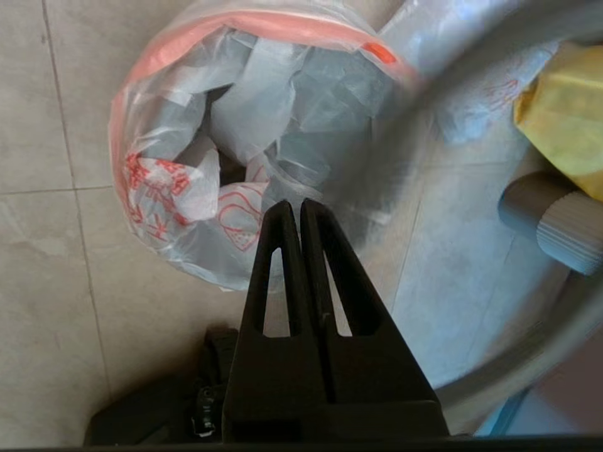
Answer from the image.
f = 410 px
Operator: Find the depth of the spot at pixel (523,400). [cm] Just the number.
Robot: 132.4
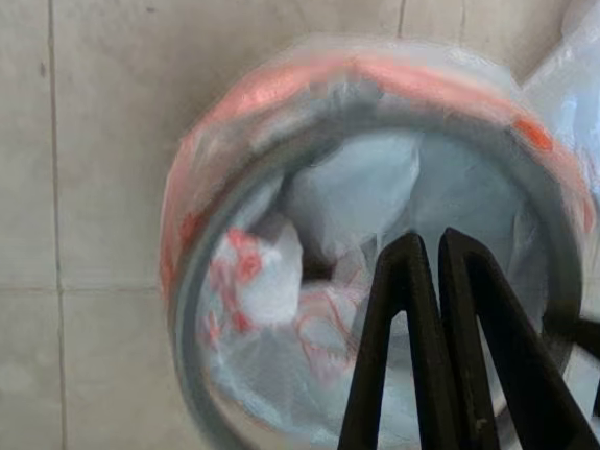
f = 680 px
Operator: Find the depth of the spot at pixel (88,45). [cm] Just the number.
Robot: 59.5
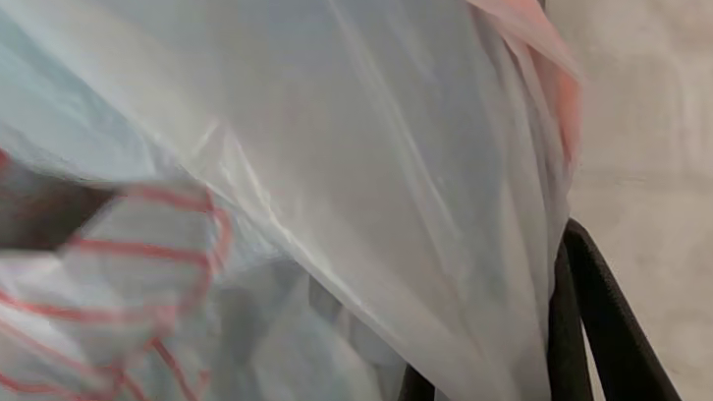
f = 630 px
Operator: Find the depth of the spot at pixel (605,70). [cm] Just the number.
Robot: 34.6
